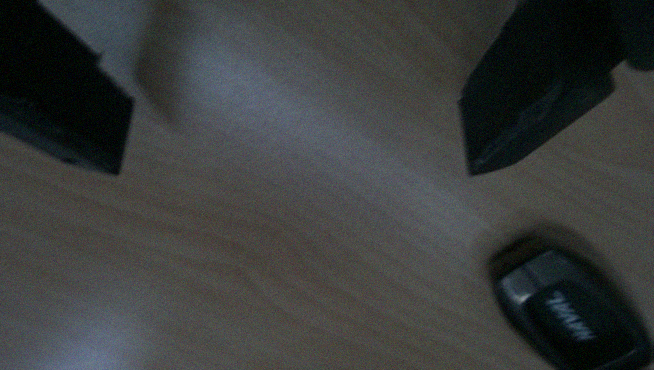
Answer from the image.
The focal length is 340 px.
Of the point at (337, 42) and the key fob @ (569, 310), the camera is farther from the key fob @ (569, 310).
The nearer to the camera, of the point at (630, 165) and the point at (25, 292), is the point at (630, 165).
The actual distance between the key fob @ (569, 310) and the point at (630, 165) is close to 6.1 cm.
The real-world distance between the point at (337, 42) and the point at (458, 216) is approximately 7.6 cm.
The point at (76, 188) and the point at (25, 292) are 6.3 cm apart.
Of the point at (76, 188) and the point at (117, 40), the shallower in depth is the point at (117, 40).
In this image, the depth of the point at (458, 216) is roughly 12.5 cm.
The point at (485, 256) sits 13.4 cm from the camera.
